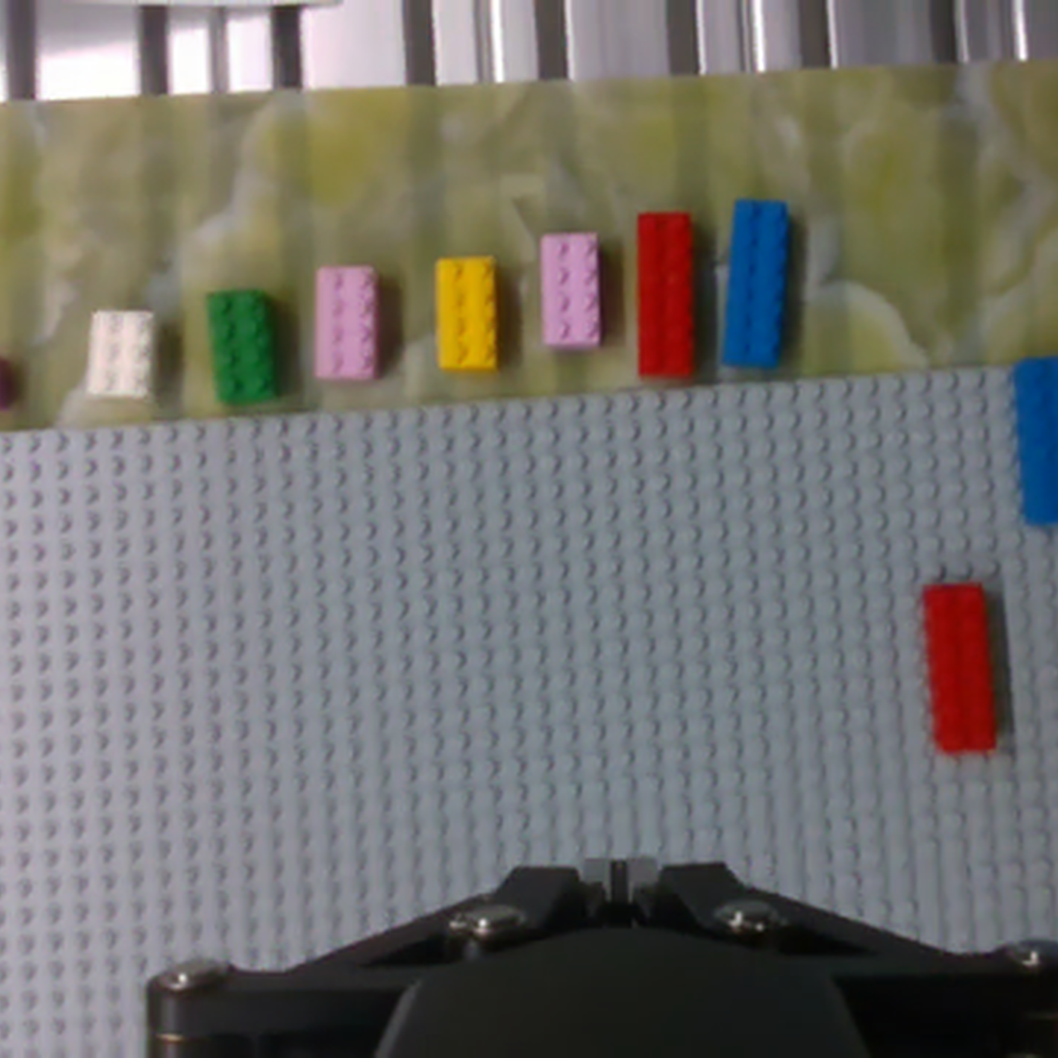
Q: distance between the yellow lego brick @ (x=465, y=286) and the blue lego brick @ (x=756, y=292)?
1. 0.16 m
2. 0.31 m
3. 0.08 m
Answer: 3
